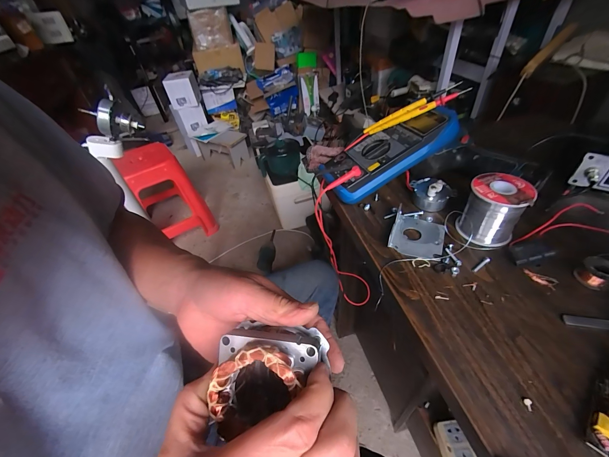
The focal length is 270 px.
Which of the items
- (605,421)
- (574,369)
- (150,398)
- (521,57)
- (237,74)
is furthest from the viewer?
(237,74)

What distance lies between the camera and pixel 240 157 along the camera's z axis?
6.732 feet

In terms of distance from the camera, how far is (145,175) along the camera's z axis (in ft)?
4.03

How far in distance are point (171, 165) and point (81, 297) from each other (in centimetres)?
115.7

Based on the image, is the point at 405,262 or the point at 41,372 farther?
the point at 405,262

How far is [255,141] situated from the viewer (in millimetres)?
1860

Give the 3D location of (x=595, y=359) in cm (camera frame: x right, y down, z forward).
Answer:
(25.0, 11.2, 23.2)

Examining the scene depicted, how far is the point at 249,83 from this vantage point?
7.218 ft

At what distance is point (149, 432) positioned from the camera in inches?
11.46

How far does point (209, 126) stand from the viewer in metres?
2.03

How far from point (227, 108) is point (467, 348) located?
2395 mm

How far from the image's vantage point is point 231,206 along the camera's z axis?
1.72 m

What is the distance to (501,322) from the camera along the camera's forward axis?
26.2 centimetres

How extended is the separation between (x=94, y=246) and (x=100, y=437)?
0.18m

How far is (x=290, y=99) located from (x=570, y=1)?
5.378 feet

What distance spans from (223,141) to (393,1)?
134.4 centimetres

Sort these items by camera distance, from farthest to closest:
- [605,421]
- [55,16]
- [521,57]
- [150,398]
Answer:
[55,16], [521,57], [150,398], [605,421]

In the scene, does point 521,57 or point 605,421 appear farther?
point 521,57

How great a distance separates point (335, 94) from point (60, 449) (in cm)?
197.3

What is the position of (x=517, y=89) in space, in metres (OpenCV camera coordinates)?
(0.712, -0.463, 0.902)

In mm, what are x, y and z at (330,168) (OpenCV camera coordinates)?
(38, -90, 406)

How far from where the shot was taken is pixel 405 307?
0.927 feet

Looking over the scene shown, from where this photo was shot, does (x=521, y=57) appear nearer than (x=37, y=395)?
No
